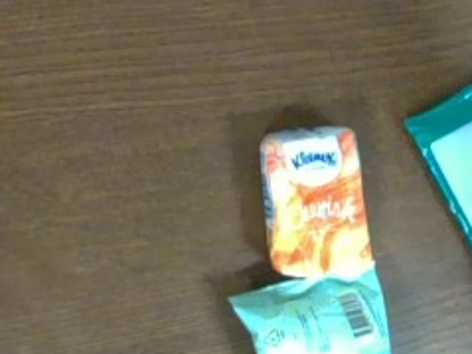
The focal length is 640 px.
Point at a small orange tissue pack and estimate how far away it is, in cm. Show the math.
Pixel: (311, 165)
Edge pixels: (305, 131), (323, 276)
Apparent size = sqrt((323 - 305)^2 + (276 - 131)^2) = 146 px
True size ≈ 7.9 cm
Distance = focal length * true size / apparent size = 640 * 7.9 / 146 = 34.6 cm
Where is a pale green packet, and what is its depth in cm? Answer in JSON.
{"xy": [314, 321], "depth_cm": 33.6}
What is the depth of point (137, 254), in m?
0.357
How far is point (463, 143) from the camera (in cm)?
37.3
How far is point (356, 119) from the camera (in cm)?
38.2
